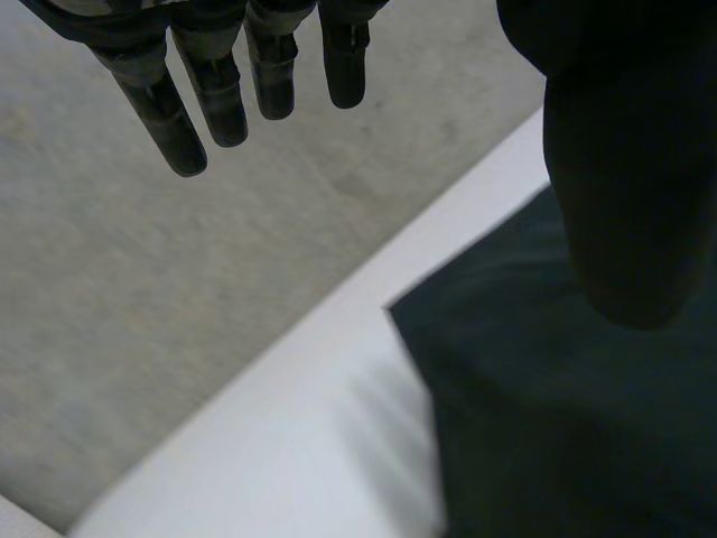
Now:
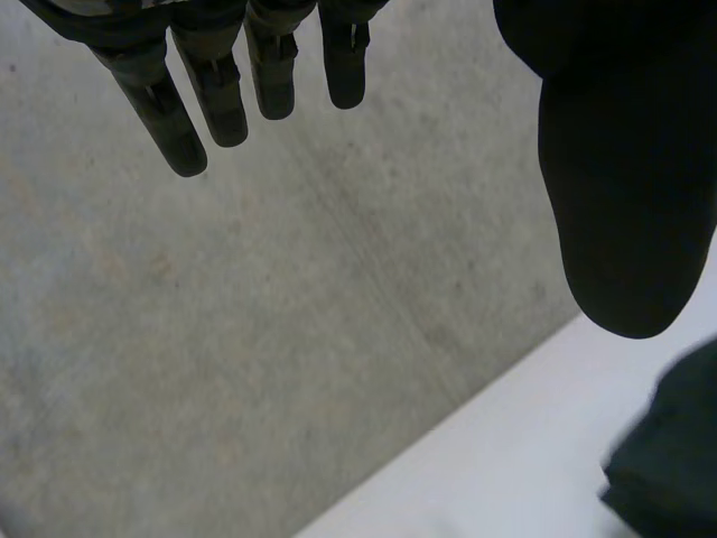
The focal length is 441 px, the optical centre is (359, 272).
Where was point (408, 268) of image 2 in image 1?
[310, 112]
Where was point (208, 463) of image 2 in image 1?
[121, 335]
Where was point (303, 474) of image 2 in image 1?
[223, 334]
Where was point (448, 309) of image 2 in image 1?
[357, 156]
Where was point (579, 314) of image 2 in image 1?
[490, 153]
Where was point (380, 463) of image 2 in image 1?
[300, 314]
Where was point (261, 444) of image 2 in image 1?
[175, 310]
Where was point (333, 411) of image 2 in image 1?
[246, 271]
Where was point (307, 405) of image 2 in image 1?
[217, 267]
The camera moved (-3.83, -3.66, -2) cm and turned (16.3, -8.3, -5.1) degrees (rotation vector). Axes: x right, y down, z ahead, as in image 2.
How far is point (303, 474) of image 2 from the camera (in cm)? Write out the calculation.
In image 1: (223, 334)
Lens distortion: small
With the camera's turn undone = (223, 334) rotated by (-16.3, 8.3, 5.1) degrees = (272, 456)
Parallax in x = 272 − 303 = -31 px
Pixels from centre = 272 − 359 = -87 px
Depth = (focal length × move right − pixels from centre × move ahead) ÷ parallax = (441 × (-3.83) − (-87) × (-2)) ÷ (-31) = (-1689.03 − 174) ÷ (-31) = -1863.03 ÷ (-31) = 60.1 cm
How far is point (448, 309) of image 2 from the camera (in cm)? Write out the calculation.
In image 1: (357, 156)
Lens distortion: small
With the camera's turn undone = (357, 156) rotated by (-16.3, 8.3, 5.1) degrees = (425, 287)
Parallax in x = 425 − 448 = -23 px
Pixels from centre = 425 − 359 = 66 px
Depth = (focal length × move right − pixels from centre × move ahead) ÷ parallax = (441 × (-3.83) − 66 × (-2)) ÷ (-23) = (-1689.03 − (-132)) ÷ (-23) = -1557.03 ÷ (-23) = 67.7 cm
